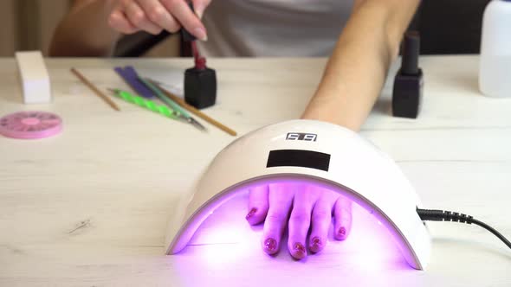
what is distance of the purple nail file at (134, 80) to the camera
a) 108 centimetres
b) 70 centimetres
Answer: a
From this vantage point, how far off is the green handled tool at (145, 104)?
a) 58 centimetres
b) 178 centimetres
c) 33 centimetres
d) 102 centimetres
Answer: d
I want to know how far the nail file at (34, 77) is from the camera.
a) 52 centimetres
b) 401 centimetres
c) 102 centimetres
d) 203 centimetres
Answer: c
